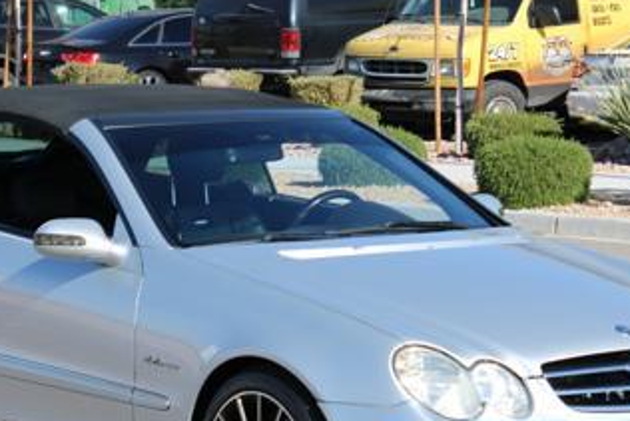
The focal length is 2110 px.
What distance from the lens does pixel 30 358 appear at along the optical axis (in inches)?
287

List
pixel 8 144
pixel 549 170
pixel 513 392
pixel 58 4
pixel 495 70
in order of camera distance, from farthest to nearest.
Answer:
pixel 58 4
pixel 495 70
pixel 549 170
pixel 8 144
pixel 513 392

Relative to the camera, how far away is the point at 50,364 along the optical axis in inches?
284

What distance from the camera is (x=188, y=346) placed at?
266 inches

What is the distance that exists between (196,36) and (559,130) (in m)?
7.20

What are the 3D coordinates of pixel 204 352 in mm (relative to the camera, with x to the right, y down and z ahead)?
(-351, 450, 6687)

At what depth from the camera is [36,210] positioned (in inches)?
300

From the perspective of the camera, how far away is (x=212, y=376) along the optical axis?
671cm

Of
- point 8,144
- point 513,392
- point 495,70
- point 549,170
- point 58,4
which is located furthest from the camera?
point 58,4

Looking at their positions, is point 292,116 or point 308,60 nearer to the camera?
point 292,116

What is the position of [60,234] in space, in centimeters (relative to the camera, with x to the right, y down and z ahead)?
(-86, 8, 708)

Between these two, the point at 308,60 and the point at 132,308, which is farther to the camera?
the point at 308,60

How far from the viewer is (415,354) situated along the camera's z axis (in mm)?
6294

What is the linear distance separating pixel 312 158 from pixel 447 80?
54.4ft

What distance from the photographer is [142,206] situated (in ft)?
23.7

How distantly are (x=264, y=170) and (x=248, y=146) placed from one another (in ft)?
0.37

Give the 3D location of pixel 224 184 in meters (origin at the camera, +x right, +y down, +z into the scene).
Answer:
(-0.32, -0.09, 7.42)

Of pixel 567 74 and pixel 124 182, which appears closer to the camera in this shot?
pixel 124 182

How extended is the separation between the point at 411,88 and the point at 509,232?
1702 cm

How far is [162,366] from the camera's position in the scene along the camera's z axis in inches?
269

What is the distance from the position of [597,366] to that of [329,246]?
1.17 m

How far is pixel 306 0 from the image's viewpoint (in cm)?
2710

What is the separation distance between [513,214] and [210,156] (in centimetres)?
1097
